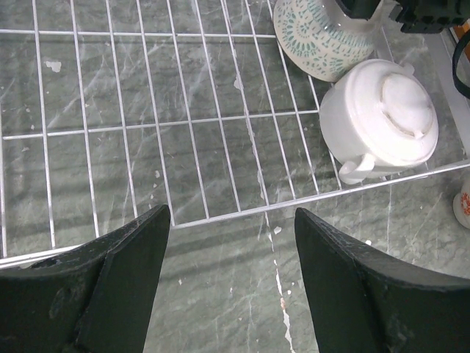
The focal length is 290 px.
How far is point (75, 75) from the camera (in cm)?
26.3
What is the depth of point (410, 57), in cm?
42.0
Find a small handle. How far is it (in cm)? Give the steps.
Location: (353, 173)
Edges: (339, 177), (374, 163)
Size in the image = sqrt((374 - 339)^2 + (177 - 163)^2) = 38 px
Actual size ≈ 3.1 cm
Depth = focal length * actual size / size in the image = 290 * 3.1 / 38 = 23.7 cm
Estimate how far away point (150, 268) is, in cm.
12.4
